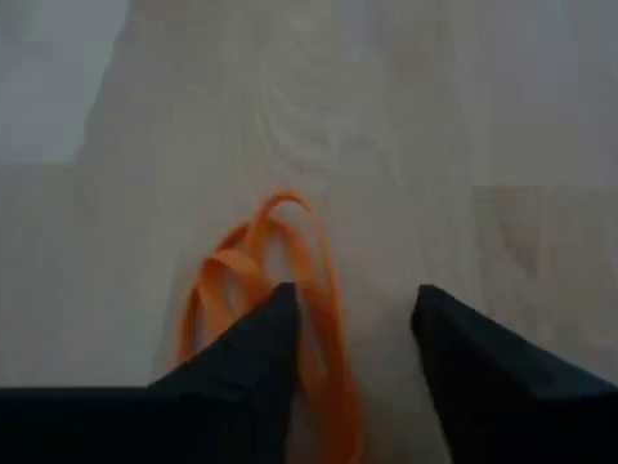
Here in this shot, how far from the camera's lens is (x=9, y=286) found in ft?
0.35

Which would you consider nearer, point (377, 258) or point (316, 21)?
point (377, 258)

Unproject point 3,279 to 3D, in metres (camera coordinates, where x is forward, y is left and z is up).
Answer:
(0.108, 0.080, -0.012)

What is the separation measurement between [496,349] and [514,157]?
0.220 ft

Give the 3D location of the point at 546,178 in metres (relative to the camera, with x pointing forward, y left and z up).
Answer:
(0.112, -0.065, 0.014)

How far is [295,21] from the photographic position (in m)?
0.14

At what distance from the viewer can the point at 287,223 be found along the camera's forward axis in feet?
0.36

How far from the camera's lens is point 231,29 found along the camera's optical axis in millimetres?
144

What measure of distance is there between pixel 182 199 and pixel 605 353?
10.9 centimetres

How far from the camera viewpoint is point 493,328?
0.253 feet

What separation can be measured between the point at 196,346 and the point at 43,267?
0.153 ft

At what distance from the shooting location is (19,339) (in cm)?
10.2

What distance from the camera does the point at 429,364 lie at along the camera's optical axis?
0.09 meters

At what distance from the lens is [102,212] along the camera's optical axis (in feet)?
0.37

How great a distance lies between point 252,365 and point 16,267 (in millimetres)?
81

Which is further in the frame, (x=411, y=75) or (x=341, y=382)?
(x=411, y=75)

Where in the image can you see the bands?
(250,272)
